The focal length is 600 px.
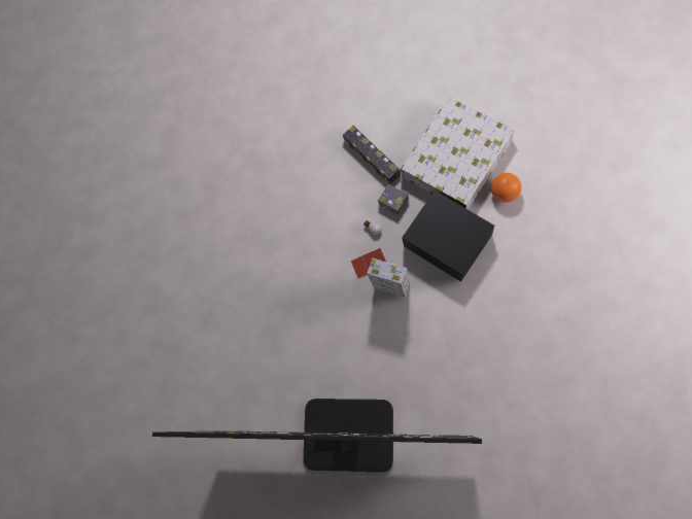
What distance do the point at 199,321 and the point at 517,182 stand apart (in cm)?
90.7

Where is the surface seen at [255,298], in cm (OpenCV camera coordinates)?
(-23.9, 10.3, 161.6)

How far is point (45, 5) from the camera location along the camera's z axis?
6.535 feet

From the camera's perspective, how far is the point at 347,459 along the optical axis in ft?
4.794

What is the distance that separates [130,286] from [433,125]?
3.070 feet

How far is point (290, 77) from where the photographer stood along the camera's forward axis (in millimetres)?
1780

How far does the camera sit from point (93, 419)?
159.6 centimetres

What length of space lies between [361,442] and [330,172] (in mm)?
723

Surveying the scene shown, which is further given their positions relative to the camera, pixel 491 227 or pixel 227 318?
pixel 227 318

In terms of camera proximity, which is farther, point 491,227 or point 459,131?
point 459,131

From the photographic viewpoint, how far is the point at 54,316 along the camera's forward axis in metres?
1.692

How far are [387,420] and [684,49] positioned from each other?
1268mm

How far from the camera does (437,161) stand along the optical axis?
5.172 feet

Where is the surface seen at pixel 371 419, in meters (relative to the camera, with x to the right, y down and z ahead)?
(0.062, 0.391, 1.477)

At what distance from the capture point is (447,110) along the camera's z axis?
161.0 cm

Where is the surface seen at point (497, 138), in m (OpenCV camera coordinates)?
(0.397, -0.316, 1.567)

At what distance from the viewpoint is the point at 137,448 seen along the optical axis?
5.111ft

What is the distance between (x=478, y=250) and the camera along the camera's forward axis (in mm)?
1483

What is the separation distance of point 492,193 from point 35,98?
142.4 centimetres

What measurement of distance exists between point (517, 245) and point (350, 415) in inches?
23.76
